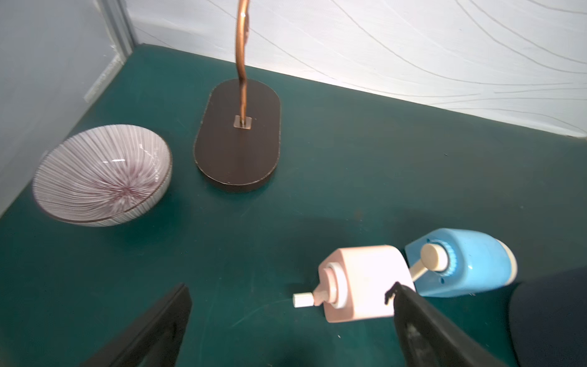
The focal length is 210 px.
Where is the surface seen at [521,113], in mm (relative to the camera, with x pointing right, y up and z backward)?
(548, 157, -508)

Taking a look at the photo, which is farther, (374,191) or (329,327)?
(374,191)

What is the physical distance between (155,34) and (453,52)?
1.907 feet

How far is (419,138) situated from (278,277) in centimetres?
37.8

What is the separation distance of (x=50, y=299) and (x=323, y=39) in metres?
0.50

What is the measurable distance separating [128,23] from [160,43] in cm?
5.4

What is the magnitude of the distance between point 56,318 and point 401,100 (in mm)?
623

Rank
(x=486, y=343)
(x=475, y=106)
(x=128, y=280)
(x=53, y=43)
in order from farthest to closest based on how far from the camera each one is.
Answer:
(x=475, y=106) > (x=53, y=43) > (x=486, y=343) > (x=128, y=280)

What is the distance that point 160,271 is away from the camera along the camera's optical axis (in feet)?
0.71

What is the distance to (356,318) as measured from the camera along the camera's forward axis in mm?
167

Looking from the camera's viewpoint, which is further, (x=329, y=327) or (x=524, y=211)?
(x=524, y=211)

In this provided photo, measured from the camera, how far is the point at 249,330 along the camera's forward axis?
20.9 centimetres

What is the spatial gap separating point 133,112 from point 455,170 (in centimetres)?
55.8

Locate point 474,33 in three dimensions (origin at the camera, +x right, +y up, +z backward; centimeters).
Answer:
(33.0, 25.6, -38.1)

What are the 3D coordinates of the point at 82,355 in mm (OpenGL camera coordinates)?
(-176, -134, -175)

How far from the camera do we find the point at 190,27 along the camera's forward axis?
1.277 feet

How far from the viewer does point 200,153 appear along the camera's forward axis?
27.9 cm

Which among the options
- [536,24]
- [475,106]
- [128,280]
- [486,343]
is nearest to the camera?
[128,280]

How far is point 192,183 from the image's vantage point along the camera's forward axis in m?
0.28

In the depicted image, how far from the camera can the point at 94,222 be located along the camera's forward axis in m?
0.18

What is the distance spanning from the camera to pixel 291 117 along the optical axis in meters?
0.38

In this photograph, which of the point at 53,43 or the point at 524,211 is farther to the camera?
the point at 524,211

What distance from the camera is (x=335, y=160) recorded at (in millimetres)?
350
